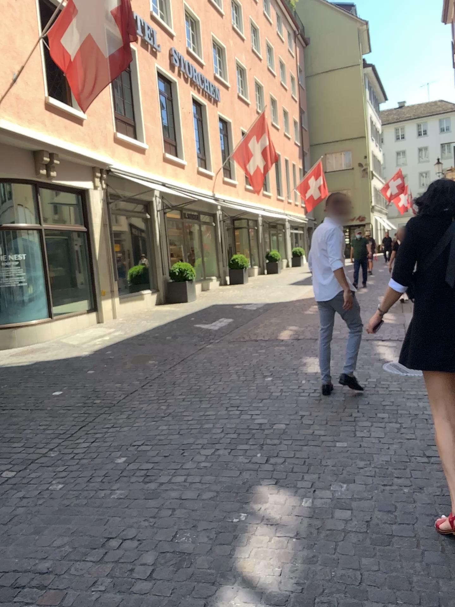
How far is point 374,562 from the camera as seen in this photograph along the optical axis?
215 centimetres

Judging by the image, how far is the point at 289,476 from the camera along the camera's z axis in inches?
117

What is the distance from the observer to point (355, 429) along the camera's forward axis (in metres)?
3.65

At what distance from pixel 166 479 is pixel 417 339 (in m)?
1.69

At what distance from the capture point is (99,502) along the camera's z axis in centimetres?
286

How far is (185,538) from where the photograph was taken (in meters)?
2.40

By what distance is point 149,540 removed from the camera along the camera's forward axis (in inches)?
94.7

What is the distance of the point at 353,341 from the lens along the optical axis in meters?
4.38

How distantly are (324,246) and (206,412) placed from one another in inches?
67.7

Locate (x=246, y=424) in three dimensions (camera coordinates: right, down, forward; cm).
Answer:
(14, 95, 392)

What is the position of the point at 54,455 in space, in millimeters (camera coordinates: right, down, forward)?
(-1263, 1115, 3688)

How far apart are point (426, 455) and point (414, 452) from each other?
71 mm

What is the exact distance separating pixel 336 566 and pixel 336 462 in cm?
102

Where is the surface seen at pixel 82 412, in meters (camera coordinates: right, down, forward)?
(-1.34, 1.02, 4.67)

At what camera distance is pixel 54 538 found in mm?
2539

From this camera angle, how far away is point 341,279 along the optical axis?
4.37 metres

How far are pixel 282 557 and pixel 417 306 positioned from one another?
50.9 inches
